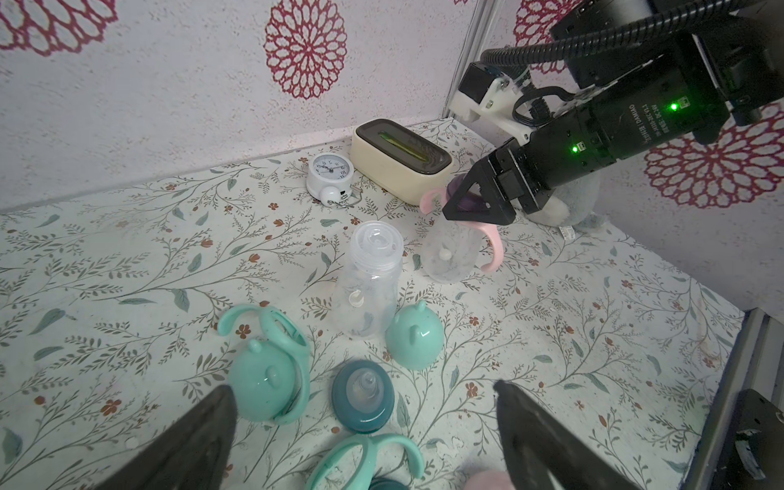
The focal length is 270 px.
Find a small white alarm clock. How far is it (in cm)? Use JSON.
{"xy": [330, 169], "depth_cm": 48.5}
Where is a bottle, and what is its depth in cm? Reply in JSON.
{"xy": [366, 286], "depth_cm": 27.7}
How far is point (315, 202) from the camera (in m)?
0.482
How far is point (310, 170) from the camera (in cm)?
46.5
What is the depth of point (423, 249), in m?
0.420
